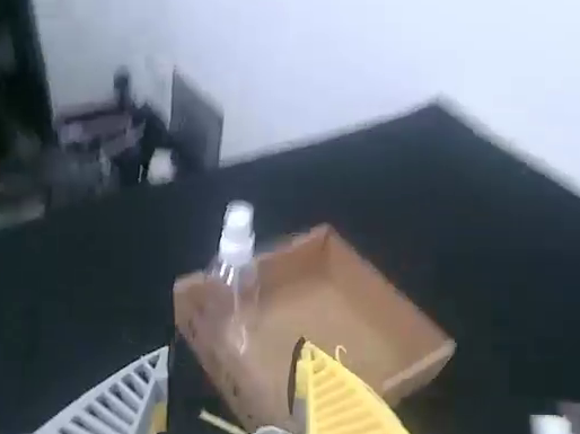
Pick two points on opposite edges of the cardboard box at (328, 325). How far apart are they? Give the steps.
True span ~ 17.3 cm
Opposite edges: (206, 371), (404, 297)
Apparent span = sqrt((404 - 206)**2 + (371 - 297)**2) = 211 px
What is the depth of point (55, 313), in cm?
44.1
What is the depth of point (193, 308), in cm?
41.4
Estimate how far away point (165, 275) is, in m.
0.481
